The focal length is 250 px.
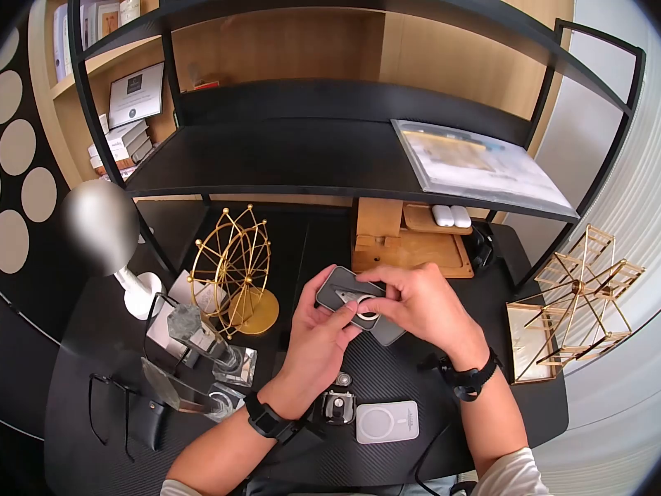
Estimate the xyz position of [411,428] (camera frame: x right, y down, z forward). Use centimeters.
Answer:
(12.2, 27.6, 29.8)

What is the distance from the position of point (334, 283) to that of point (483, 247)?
408mm

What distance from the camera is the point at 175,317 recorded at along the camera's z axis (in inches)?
8.77

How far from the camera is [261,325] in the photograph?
42.6 cm

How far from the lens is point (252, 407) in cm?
24.6

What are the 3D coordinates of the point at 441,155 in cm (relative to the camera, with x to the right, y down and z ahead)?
(16.8, -14.1, 34.2)

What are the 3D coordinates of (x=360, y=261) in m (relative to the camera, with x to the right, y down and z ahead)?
(0.061, 0.027, 0.516)

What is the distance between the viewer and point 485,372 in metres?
0.228

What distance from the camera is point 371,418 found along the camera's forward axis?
313 millimetres

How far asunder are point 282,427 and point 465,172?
0.403 metres

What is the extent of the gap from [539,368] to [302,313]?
1.587ft

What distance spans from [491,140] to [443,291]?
0.380 metres

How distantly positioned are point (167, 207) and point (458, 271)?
1082 mm

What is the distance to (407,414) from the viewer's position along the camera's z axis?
313mm

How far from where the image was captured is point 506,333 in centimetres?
40.4

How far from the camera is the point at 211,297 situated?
0.441 meters

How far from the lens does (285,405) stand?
0.809 feet

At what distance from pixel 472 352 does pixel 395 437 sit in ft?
0.617
